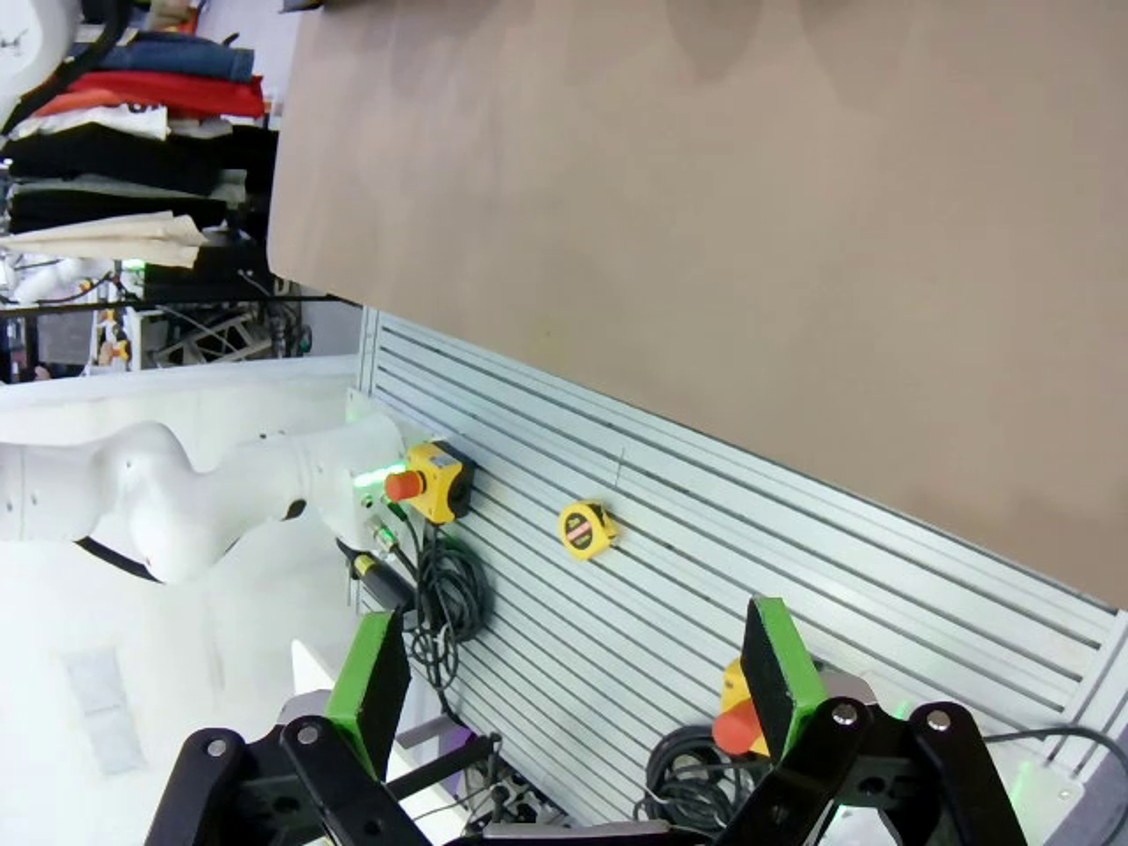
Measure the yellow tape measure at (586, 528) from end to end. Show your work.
Actual span ~ 6.0 cm
Edge pixels: (570, 504), (602, 552)
Span in pixels = sqrt((602 - 570)**2 + (552 - 504)**2) = 58 px
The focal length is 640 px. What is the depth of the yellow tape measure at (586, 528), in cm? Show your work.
Depth = focal length * actual span / span in pixels = 640 * 6.0 / 58 = 66.2 cm
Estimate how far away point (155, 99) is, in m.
1.229
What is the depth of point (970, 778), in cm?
7.6
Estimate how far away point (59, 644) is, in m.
1.328
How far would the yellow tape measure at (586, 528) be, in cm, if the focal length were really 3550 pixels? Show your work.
Depth = focal length * actual span / span in pixels = 3550 * 6.0 / 58 = 367.2 cm
